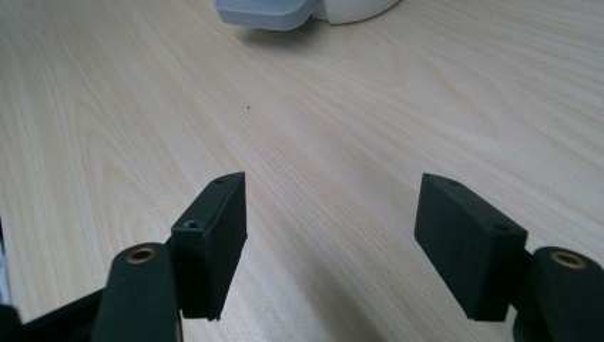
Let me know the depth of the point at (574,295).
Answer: 54 millimetres
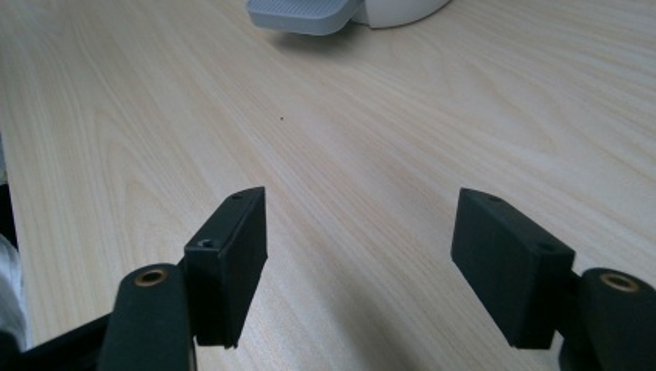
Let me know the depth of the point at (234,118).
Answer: 201 millimetres
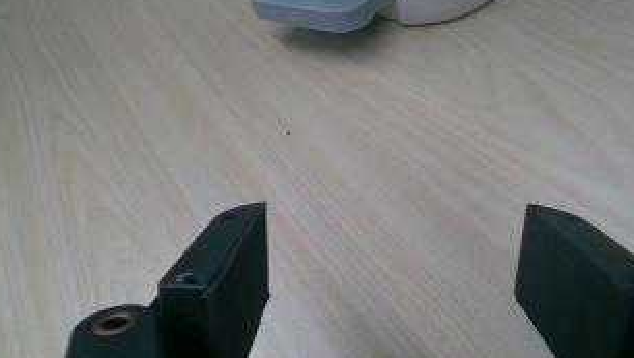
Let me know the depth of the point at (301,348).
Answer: 148 millimetres
